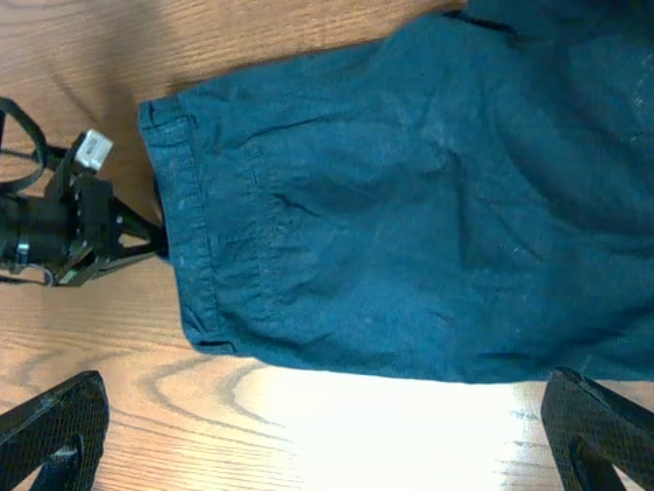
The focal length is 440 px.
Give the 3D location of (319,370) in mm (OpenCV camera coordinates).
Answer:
(-7, 113, 402)

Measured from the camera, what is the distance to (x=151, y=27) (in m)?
0.439

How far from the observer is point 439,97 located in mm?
336

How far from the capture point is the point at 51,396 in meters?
0.078

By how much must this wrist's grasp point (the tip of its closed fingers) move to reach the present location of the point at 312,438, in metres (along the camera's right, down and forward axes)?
(-0.012, 0.146, 0.318)

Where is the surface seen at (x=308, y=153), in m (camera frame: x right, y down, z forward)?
(-0.016, -0.079, 0.379)

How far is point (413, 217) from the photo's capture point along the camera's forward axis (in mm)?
352

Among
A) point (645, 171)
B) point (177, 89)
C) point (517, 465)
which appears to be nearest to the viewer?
point (645, 171)

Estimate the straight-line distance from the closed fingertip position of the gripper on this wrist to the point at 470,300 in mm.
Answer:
275

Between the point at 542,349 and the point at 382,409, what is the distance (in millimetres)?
142

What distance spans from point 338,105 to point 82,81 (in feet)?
1.005

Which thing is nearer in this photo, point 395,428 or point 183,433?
point 395,428

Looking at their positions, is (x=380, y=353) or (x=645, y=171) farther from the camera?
(x=380, y=353)

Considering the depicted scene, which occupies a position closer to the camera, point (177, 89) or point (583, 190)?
point (583, 190)

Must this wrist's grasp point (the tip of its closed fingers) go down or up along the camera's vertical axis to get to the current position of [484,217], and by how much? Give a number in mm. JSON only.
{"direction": "up", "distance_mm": 56}

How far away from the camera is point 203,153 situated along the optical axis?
1.327 ft

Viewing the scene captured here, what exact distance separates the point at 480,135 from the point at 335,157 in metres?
0.115

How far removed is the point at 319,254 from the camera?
382mm

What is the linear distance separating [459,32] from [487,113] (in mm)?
65

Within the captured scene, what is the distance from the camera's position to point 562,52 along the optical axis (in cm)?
31.1

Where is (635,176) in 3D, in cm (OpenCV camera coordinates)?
(21.2, -4.7, 30.3)

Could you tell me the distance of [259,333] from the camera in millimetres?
410

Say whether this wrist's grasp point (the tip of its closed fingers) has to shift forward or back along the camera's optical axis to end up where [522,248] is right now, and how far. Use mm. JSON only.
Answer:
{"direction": "forward", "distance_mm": 235}

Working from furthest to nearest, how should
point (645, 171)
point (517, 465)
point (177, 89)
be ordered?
1. point (177, 89)
2. point (517, 465)
3. point (645, 171)

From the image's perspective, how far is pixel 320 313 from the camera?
388mm

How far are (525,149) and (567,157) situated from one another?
0.029 meters

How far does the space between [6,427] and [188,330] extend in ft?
1.209
